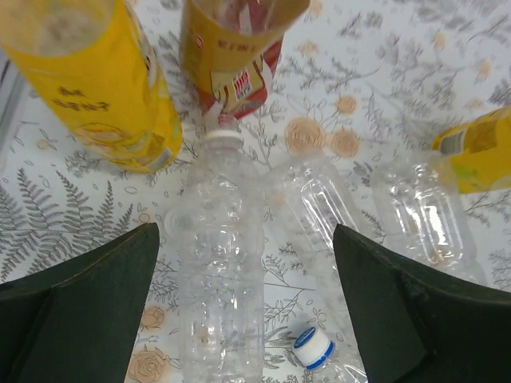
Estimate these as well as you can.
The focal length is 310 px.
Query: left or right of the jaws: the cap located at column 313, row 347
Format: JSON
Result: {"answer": "right"}
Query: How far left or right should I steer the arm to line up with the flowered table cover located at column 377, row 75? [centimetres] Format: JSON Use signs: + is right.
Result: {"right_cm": 13.0}
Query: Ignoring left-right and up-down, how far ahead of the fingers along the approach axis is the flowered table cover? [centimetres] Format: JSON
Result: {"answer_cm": 21.3}
